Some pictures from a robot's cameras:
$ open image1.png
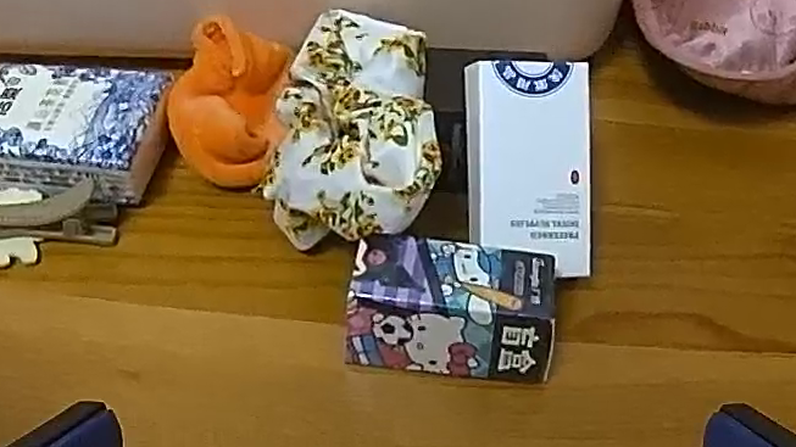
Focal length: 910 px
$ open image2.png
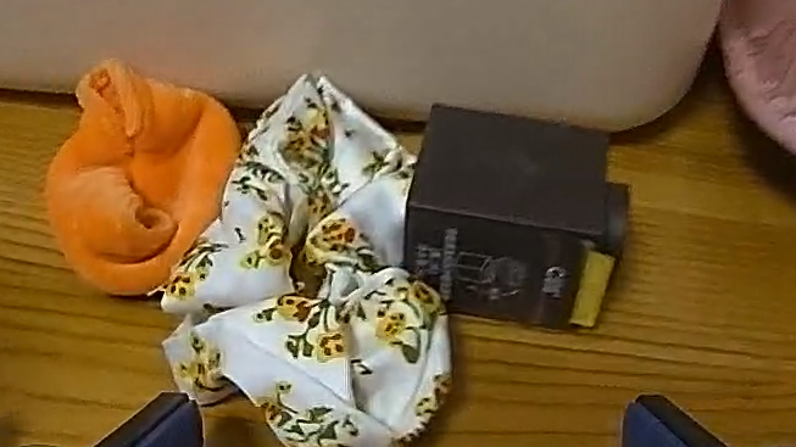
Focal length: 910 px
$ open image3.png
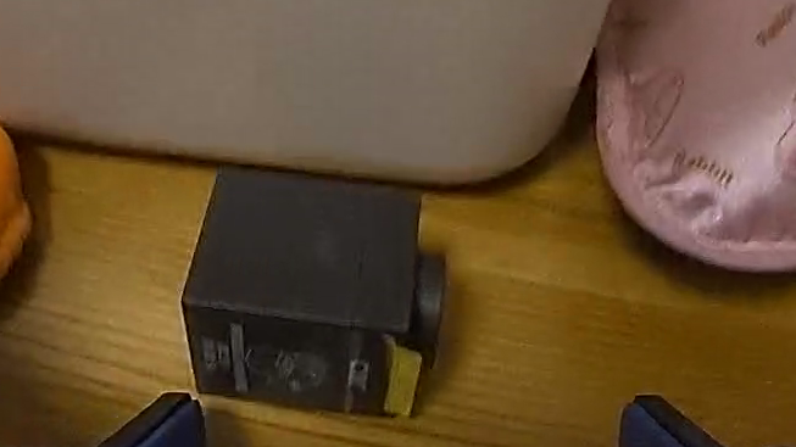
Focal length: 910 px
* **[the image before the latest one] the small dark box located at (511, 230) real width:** 1.7 inches
